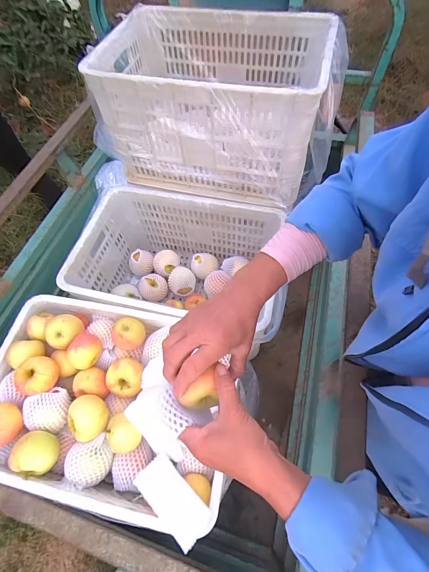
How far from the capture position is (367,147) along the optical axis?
1.138 feet

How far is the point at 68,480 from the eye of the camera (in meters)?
0.51

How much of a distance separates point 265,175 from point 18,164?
134.9 centimetres

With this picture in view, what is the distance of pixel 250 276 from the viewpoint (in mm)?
358

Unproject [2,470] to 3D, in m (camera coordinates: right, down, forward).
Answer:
(-0.386, 0.336, 0.507)

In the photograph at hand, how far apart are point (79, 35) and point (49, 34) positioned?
26.7cm

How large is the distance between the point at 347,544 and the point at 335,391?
1.142ft

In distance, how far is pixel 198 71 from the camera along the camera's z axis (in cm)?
88.3

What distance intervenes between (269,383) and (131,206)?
679mm

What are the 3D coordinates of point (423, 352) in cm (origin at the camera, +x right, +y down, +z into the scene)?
(15.8, 5.0, 21.1)

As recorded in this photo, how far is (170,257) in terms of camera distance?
0.96m

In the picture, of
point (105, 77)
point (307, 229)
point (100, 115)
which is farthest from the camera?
point (100, 115)

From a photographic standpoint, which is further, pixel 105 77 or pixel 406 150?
pixel 105 77

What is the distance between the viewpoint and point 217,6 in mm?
731

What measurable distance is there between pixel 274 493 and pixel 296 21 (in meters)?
1.01

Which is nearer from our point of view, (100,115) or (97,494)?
(97,494)

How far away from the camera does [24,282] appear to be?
2.476 feet

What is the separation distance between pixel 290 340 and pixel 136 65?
91.3 centimetres

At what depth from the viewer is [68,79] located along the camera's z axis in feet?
6.39

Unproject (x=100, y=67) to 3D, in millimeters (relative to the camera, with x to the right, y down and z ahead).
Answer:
(-258, -497, 634)

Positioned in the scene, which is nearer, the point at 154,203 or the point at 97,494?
the point at 97,494

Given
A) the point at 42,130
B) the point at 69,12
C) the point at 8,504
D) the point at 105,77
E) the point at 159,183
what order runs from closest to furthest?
the point at 8,504 < the point at 105,77 < the point at 159,183 < the point at 69,12 < the point at 42,130

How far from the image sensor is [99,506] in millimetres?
471
